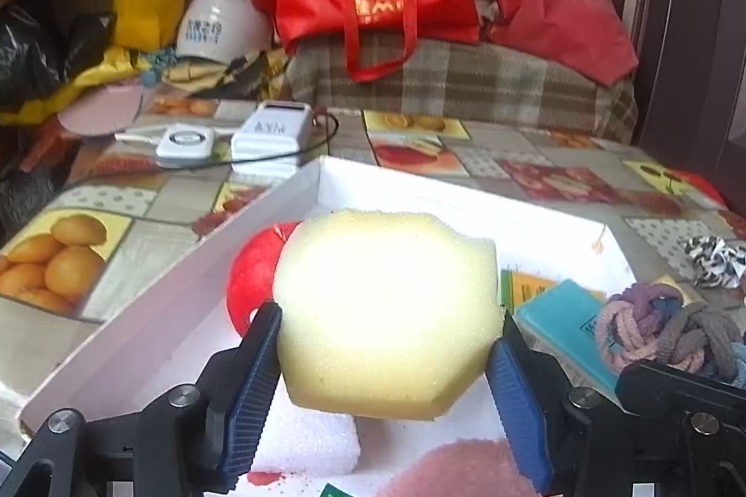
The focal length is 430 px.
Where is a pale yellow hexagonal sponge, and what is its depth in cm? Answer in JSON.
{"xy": [388, 308], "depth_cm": 10.6}
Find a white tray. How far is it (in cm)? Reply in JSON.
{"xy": [163, 315], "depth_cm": 18.8}
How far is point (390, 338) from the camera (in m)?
0.103
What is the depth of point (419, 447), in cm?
16.7
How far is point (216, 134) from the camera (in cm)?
46.8
